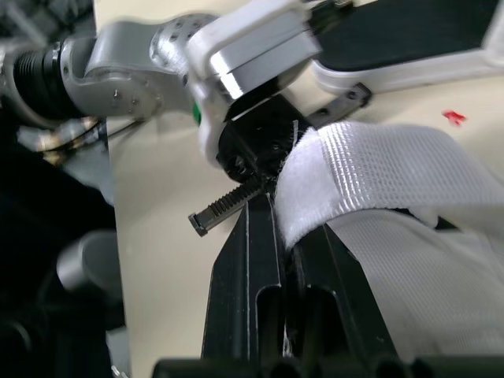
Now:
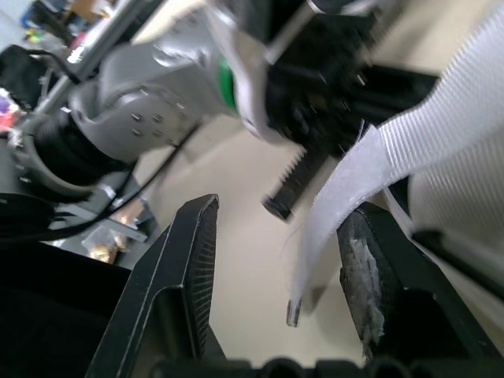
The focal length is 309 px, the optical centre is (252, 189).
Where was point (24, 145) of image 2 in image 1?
[3, 71]
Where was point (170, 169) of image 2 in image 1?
[139, 129]
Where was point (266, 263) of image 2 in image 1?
[182, 252]
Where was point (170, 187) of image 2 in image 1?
[133, 146]
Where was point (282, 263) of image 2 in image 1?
[192, 257]
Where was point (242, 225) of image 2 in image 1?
[177, 213]
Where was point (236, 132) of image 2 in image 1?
hidden
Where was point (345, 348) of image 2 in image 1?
hidden
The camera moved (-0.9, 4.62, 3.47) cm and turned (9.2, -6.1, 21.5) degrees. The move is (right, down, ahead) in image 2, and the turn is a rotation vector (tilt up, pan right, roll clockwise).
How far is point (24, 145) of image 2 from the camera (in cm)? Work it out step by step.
In image 1: (3, 71)
Lens distortion: small
Corrected for the turn = (3, 71) rotated by (-9.2, 6.1, -21.5) degrees = (43, 213)
Shift in y = 213 - 145 = 68 px
Pixels from centre = 213 - 189 = 24 px
Depth = (focal length * move down - pixels from centre * move ahead) / shift = (309 * 4.62 - 24 * 3.47) / 68 = (1427.58 - 83.28) / 68 = 1344.3 / 68 = 19.8 cm
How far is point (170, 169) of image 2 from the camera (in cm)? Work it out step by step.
In image 1: (139, 129)
Lens distortion: small
Corrected for the turn = (139, 129) rotated by (-9.2, 6.1, -21.5) degrees = (171, 217)
Shift in y = 217 - 169 = 48 px
Pixels from centre = 217 - 189 = 28 px
Depth = (focal length * move down - pixels from centre * move ahead) / shift = (309 * 4.62 - 28 * 3.47) / 48 = (1427.58 - 97.16) / 48 = 1330.42 / 48 = 27.7 cm
